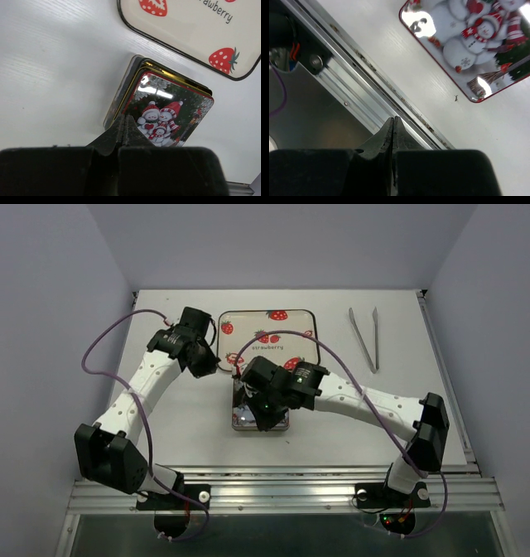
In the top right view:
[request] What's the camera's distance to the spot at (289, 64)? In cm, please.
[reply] about 34.8 cm
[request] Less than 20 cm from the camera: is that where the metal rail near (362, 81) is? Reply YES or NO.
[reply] NO
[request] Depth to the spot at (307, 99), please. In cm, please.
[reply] about 38.1 cm
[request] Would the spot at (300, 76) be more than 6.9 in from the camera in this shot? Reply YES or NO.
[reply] YES
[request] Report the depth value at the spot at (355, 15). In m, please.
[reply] about 0.273 m
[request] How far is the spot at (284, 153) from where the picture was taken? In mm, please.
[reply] about 34 mm
